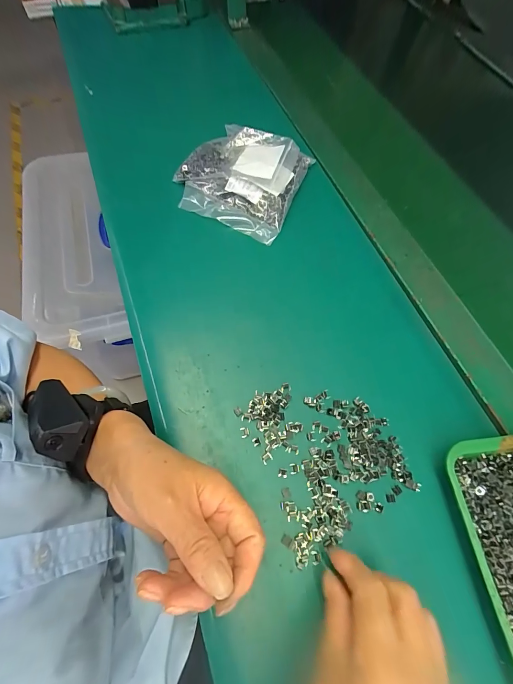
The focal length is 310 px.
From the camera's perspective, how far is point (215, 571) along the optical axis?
0.595ft

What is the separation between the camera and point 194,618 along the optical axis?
1.275ft

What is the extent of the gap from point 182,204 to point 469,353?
375 mm

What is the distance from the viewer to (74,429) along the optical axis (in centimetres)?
21.8

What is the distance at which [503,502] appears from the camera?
25.4cm

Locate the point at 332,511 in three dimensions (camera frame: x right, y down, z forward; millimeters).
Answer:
(62, 138, 255)

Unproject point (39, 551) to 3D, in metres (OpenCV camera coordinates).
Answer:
(-0.135, 0.131, 0.195)

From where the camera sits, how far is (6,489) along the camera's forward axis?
0.644ft

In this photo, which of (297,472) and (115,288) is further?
(115,288)

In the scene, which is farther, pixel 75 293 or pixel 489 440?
pixel 75 293

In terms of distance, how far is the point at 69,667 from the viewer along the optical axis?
0.191 metres

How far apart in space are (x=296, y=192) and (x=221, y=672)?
1.565 feet

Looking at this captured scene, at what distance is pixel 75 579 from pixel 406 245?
45.6 centimetres

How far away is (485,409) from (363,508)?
161 mm

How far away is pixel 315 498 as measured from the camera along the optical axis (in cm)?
26.1

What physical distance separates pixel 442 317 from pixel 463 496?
0.597 ft

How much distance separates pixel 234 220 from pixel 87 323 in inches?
19.48

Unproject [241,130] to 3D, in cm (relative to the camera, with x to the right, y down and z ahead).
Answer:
(-1.9, -27.4, 40.5)

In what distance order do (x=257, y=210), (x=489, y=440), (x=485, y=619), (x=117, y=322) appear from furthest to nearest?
(x=117, y=322)
(x=257, y=210)
(x=489, y=440)
(x=485, y=619)

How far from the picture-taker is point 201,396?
29.2 centimetres

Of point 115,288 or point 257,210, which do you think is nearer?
point 257,210

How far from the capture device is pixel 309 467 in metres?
0.271

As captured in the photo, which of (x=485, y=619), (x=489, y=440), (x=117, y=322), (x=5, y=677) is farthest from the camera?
(x=117, y=322)
